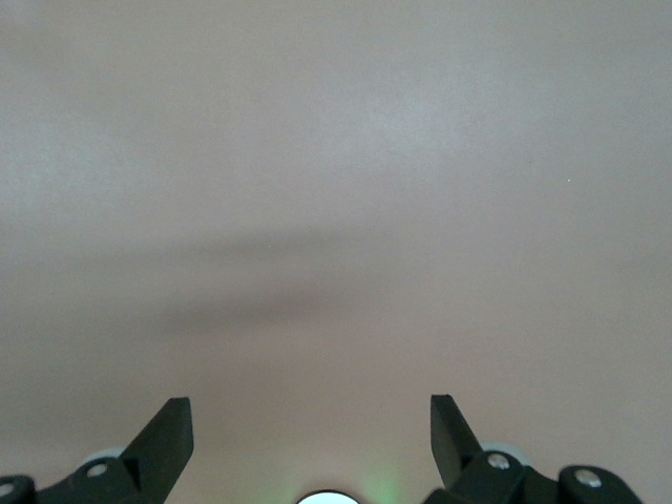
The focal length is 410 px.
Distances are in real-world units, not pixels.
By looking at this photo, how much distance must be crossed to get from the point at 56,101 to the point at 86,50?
0.088 metres

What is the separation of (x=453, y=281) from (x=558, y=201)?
19.8cm

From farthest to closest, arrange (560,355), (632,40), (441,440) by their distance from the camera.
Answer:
(560,355) > (632,40) > (441,440)

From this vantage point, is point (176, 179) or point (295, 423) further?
point (295, 423)

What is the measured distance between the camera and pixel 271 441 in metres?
0.709

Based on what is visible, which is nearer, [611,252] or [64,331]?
[611,252]

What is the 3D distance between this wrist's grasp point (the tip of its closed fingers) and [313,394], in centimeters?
55.5

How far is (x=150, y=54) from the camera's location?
1.909ft

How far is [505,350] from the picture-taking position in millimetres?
664

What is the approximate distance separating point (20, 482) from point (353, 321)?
1.881 ft

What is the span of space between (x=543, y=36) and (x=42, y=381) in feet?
3.170

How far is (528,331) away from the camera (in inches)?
25.83

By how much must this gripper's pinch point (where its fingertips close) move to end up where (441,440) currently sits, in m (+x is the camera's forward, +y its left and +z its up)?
(-0.027, -0.046, -0.004)

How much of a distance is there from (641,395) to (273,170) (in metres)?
0.709

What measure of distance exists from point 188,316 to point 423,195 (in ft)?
1.392

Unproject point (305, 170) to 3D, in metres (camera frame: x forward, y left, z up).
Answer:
(0.612, 0.051, 0.125)

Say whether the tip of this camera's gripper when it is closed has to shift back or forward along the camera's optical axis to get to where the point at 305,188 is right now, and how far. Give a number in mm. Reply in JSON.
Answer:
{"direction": "forward", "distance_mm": 454}

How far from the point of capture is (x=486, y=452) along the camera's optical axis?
0.110 m

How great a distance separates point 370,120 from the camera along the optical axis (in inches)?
23.44

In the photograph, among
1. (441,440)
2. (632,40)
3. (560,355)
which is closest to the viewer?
(441,440)

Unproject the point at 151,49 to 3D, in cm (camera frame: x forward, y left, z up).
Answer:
(58.1, 27.0, 29.4)

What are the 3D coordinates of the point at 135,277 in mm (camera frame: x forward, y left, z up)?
(654, 328, -39)

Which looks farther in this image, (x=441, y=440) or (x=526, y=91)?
(x=526, y=91)

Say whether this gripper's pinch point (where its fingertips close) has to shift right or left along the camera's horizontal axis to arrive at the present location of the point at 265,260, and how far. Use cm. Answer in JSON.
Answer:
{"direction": "left", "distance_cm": 10.5}

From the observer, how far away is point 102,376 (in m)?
0.692

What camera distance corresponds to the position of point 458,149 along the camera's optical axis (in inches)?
23.63

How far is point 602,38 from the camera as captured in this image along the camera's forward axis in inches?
22.15
